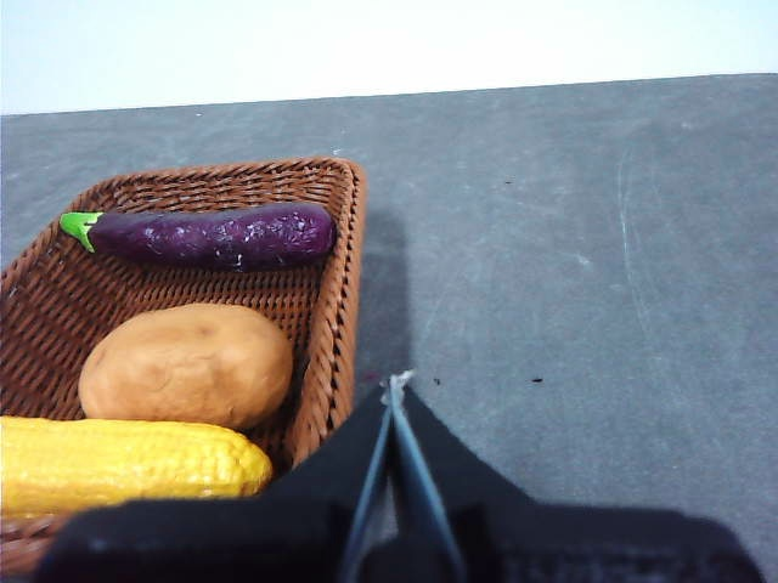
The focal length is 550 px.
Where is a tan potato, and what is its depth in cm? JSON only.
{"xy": [207, 363], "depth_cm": 22.3}
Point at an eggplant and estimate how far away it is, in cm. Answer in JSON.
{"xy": [274, 236], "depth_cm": 29.8}
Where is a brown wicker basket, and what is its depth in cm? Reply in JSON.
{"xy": [66, 296], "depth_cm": 31.1}
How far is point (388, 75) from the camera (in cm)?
67.9
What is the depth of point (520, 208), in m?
0.437
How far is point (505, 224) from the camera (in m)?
0.419
